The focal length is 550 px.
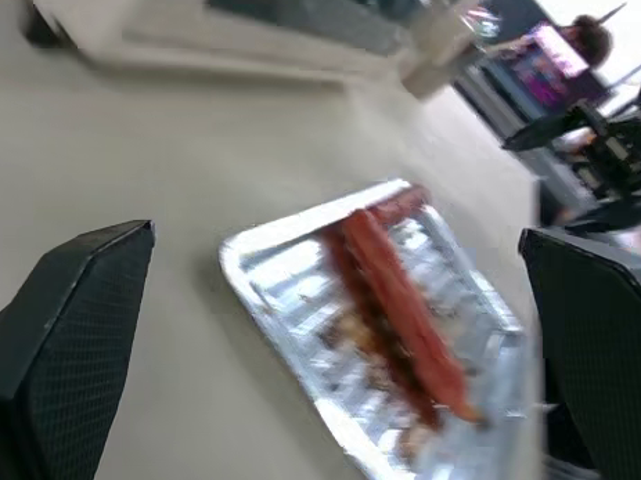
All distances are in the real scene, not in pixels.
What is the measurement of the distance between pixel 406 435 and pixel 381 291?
6.8cm

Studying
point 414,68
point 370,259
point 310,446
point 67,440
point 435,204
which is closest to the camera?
point 67,440

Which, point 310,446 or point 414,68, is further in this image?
point 414,68

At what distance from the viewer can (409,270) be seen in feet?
1.049

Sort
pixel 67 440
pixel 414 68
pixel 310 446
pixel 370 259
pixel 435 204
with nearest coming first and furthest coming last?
pixel 67 440, pixel 310 446, pixel 370 259, pixel 435 204, pixel 414 68

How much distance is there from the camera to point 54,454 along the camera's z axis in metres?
0.064

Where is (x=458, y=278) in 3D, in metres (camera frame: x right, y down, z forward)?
(0.090, 0.025, 0.361)

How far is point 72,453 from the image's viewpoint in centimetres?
6.8

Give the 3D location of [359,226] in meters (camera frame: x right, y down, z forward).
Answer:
(0.020, -0.007, 0.283)

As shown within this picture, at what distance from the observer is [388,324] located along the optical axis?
10.56 inches

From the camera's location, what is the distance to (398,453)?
0.221 meters

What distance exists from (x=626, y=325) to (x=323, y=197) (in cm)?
23.8

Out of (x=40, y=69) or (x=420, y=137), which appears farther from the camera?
(x=420, y=137)

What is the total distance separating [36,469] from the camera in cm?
6.1

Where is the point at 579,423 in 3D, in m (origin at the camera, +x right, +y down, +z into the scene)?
(0.039, 0.028, 0.085)

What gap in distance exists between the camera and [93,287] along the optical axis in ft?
0.240

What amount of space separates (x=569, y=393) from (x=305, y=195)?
0.216 metres

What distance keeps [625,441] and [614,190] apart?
1.302ft

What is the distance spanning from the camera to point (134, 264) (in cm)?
9.2

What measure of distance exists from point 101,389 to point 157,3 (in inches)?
6.09

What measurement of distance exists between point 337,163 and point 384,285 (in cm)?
10.8

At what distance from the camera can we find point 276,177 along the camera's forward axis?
28.4 cm
